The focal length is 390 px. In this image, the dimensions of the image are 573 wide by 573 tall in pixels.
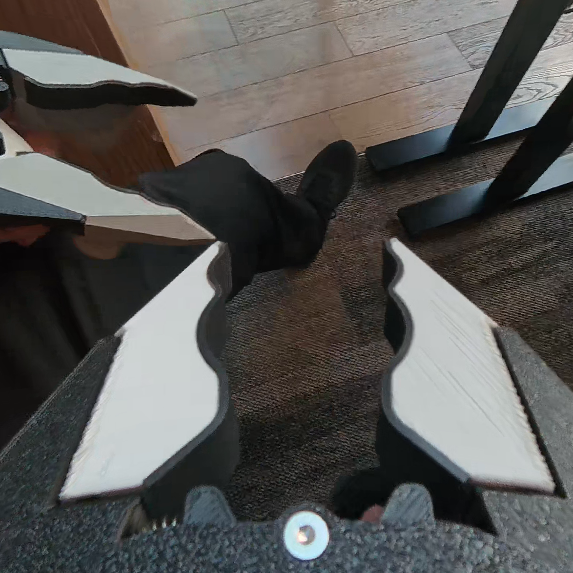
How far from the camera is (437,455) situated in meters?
0.064

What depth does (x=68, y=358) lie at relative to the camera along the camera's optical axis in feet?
0.968

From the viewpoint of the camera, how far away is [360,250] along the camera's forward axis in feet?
3.016

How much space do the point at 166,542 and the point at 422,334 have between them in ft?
0.214

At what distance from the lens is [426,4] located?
1.206m

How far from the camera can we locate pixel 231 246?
388 mm

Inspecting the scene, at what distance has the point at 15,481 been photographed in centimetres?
6.5

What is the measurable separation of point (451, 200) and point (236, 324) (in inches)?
23.11

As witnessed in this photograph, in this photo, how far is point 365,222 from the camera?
94.5 cm

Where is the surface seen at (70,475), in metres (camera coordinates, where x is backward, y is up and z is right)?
(-0.065, -0.030, -0.034)

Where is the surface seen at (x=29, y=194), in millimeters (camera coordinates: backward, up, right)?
(-181, 41, -112)

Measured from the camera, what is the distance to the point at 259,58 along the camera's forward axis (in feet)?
3.766

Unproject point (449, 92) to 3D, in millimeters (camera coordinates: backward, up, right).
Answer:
(-1070, 547, 463)

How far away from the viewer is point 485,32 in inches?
45.32
